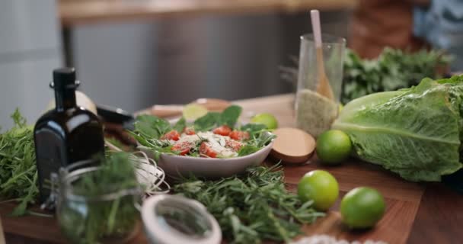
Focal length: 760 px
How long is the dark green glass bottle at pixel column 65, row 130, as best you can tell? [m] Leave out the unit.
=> 0.190
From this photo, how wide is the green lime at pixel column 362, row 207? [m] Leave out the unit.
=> 0.057
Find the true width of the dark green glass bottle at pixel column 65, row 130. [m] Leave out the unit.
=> 0.095
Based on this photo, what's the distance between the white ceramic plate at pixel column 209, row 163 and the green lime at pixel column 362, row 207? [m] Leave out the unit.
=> 0.238
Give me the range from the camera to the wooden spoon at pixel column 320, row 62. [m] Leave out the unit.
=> 1.355
